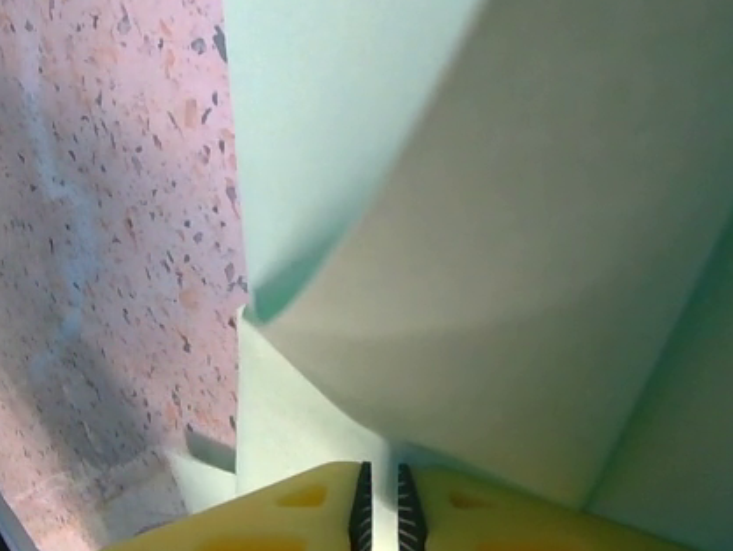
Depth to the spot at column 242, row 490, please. The depth is 130 mm.
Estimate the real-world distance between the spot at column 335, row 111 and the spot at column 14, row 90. That's roughly 107 mm.
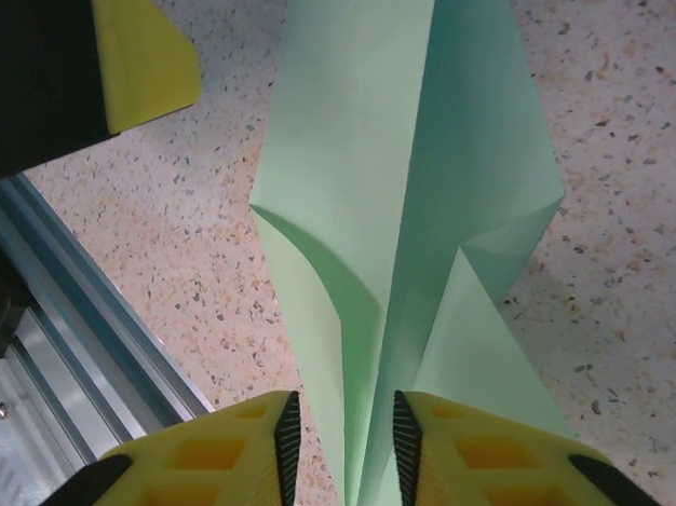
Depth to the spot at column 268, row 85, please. The depth is 181 mm.
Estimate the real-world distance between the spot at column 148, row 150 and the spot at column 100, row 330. That's roughly 101 mm.
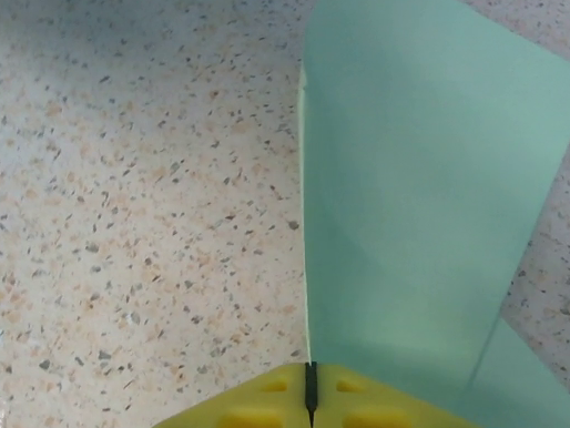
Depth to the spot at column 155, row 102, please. The depth is 182 mm.
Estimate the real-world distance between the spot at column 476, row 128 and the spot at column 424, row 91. That's roughly 27 mm.
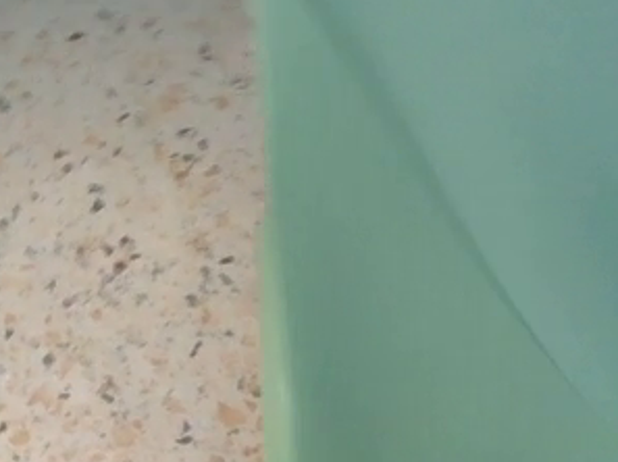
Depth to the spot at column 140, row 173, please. The depth is 165 mm.
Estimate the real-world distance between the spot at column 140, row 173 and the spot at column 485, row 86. That's roughly 70 mm.
